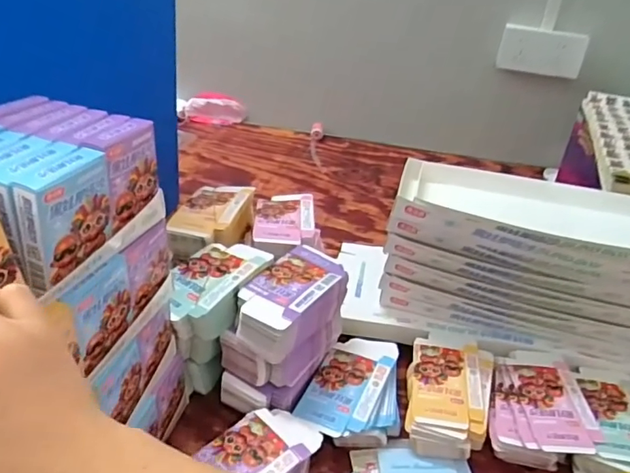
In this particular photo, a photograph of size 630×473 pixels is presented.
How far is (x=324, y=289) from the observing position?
1.947 ft

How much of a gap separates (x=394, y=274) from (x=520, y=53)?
27.90 inches

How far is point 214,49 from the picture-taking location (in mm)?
1320

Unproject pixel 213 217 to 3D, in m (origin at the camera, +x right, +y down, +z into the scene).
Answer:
(-0.144, -0.027, 0.717)

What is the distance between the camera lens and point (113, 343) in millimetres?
433

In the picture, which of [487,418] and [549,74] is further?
[549,74]

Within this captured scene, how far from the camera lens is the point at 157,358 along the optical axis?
1.724 ft

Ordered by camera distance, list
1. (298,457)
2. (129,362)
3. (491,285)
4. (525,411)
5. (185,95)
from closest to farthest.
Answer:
(129,362) → (298,457) → (525,411) → (491,285) → (185,95)

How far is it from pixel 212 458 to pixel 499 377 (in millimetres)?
361

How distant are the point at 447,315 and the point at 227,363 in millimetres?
308

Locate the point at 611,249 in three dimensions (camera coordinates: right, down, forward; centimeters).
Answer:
(32.7, 1.4, 56.1)

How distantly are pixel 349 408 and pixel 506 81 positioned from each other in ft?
2.96

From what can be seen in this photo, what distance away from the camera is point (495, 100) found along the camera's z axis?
47.32 inches

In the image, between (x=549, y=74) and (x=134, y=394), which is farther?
(x=549, y=74)

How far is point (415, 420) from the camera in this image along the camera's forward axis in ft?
1.92

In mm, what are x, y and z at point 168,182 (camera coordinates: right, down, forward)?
(-277, -102, 957)

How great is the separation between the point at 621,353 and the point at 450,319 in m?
0.22

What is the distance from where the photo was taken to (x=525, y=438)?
562 mm

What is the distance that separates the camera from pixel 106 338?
1.397 ft

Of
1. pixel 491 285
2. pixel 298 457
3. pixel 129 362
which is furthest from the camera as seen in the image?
pixel 491 285

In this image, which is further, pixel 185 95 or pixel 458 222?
pixel 185 95

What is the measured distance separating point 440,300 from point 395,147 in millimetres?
711

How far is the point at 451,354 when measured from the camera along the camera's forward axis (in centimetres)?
66.4
